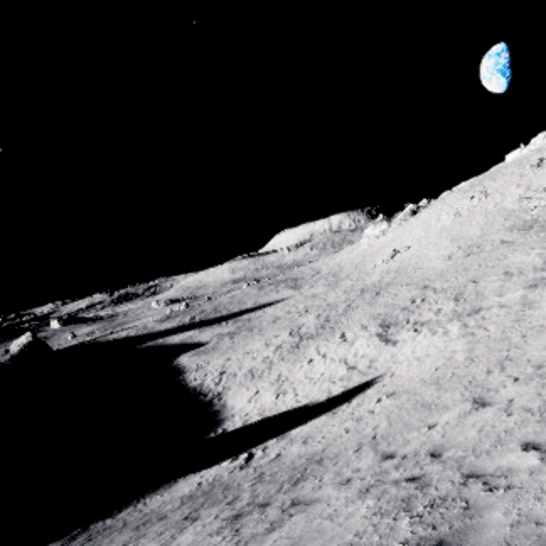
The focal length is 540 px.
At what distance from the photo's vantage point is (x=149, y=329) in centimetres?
8117

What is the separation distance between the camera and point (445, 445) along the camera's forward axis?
10.1m

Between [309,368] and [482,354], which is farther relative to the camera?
[309,368]

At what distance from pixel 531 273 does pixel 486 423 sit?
2117cm

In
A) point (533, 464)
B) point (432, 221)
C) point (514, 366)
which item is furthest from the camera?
point (432, 221)

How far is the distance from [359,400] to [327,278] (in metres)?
52.1

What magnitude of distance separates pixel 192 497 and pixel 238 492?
113 inches

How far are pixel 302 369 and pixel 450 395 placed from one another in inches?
735

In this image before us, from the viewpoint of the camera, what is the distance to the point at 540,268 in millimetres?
28776

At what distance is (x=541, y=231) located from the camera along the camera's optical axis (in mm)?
40797

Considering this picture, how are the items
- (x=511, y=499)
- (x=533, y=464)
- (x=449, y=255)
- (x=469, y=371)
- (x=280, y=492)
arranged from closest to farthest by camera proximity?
(x=511, y=499) < (x=533, y=464) < (x=280, y=492) < (x=469, y=371) < (x=449, y=255)

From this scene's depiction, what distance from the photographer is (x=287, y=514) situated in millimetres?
10116

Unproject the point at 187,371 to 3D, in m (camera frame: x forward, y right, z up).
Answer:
(45.59, -6.41, -7.81)

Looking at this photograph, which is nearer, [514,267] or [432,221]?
[514,267]

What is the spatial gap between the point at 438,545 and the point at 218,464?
17290 mm

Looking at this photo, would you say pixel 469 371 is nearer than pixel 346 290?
Yes

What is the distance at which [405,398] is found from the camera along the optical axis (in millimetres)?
18141

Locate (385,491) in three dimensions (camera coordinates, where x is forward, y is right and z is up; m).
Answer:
(8.75, 1.85, -3.52)

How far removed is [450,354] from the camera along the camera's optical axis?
71.9 feet

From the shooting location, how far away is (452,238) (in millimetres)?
56543

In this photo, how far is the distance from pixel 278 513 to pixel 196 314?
2862 inches

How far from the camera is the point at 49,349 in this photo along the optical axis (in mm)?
87580

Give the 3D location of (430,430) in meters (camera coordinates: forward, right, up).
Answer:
(12.30, 3.70, -3.66)
